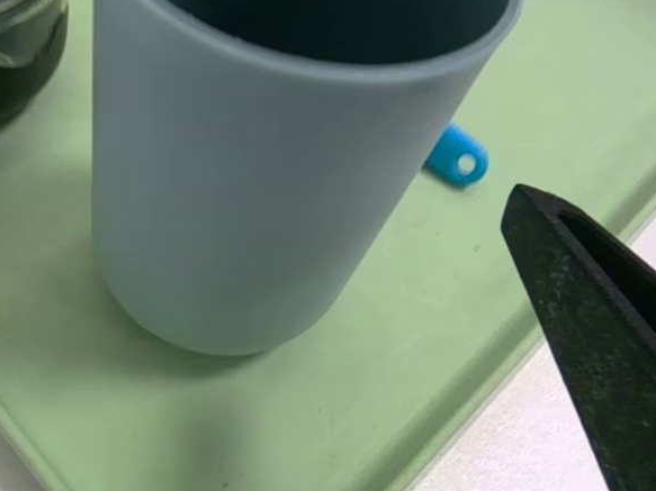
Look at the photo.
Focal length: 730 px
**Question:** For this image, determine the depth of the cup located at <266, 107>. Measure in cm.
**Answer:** about 10.5 centimeters

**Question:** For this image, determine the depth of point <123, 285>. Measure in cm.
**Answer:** about 16.5 centimeters

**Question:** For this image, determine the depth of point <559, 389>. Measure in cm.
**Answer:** about 21.8 centimeters

